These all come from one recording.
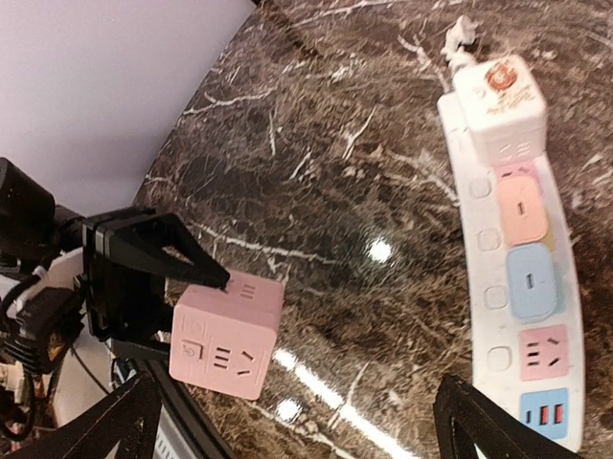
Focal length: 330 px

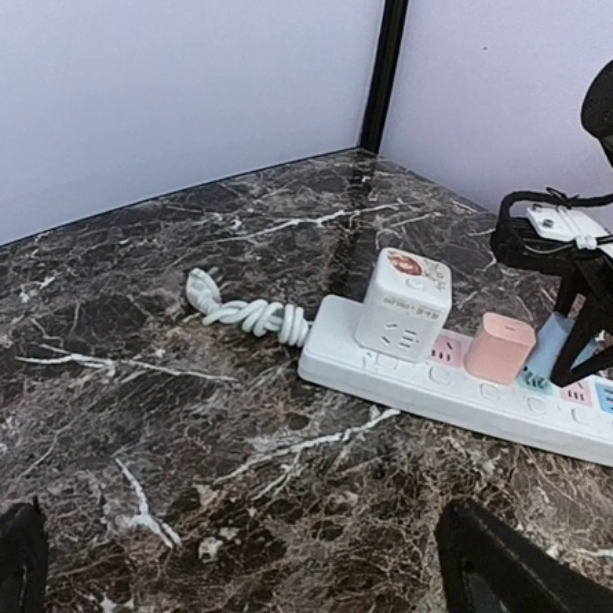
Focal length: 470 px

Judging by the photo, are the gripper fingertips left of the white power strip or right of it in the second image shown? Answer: left
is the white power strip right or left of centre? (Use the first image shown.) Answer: right
